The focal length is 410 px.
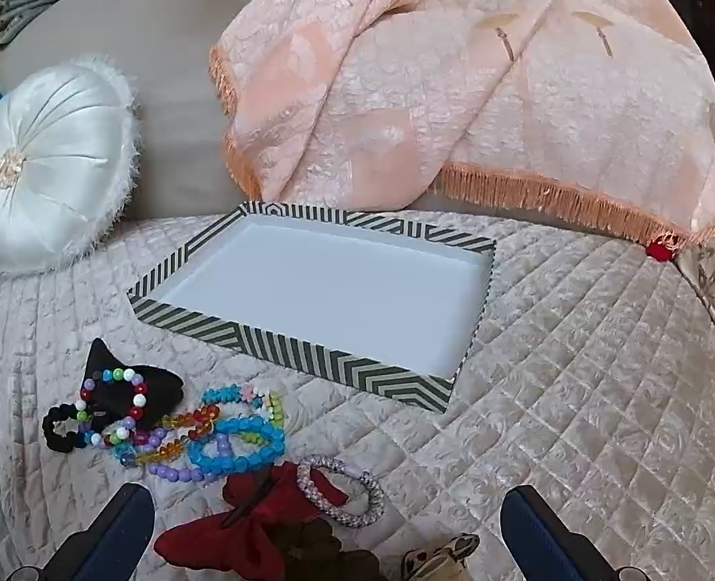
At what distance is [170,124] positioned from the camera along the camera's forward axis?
0.603 m

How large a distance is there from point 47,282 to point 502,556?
656 millimetres

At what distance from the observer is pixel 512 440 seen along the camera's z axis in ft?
0.892

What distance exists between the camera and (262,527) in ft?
0.608

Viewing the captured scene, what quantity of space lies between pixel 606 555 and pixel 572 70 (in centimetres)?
57.8

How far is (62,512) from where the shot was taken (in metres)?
0.214

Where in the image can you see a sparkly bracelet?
[351, 499]

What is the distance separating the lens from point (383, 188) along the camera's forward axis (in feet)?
1.871

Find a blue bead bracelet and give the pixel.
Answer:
(237, 452)

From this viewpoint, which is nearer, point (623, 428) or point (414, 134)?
point (623, 428)

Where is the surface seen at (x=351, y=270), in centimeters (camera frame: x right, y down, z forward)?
(-0.6, -2.2, 45.5)

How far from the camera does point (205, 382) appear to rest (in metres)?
0.326

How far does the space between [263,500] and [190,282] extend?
0.317m

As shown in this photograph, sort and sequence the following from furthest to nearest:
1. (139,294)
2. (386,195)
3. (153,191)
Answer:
(153,191), (386,195), (139,294)

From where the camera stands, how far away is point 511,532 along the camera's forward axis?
9.4 centimetres

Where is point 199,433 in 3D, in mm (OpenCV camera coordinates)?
(-110, 97, 260)

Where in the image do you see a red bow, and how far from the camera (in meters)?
(244, 532), 0.168 meters

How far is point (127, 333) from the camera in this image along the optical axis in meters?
0.391

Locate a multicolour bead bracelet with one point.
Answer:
(115, 376)

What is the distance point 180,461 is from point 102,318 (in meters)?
0.253

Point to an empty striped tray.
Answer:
(290, 345)

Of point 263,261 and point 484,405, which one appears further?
point 263,261
